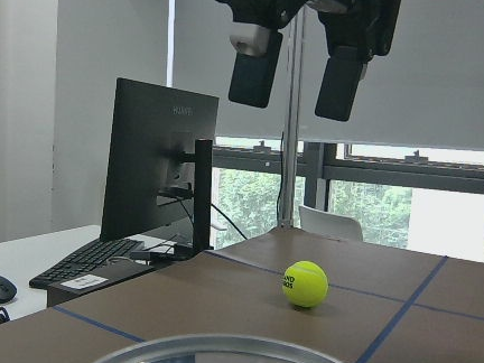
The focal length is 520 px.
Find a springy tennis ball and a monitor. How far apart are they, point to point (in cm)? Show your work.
Springy tennis ball: pixel (304, 280), depth ≈ 77.3 cm
Monitor: pixel (164, 124), depth ≈ 113.6 cm
Gap in the image plane ≈ 34.3 cm
Depth gap = 113.6 − 77.3 = 36.3 cm
Distance = √(gap in the image plane² + depth gap²) = √(34.3² + 36.3²) = 49.9 cm
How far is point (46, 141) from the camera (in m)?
2.34
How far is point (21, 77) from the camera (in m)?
2.40
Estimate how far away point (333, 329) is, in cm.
70.8
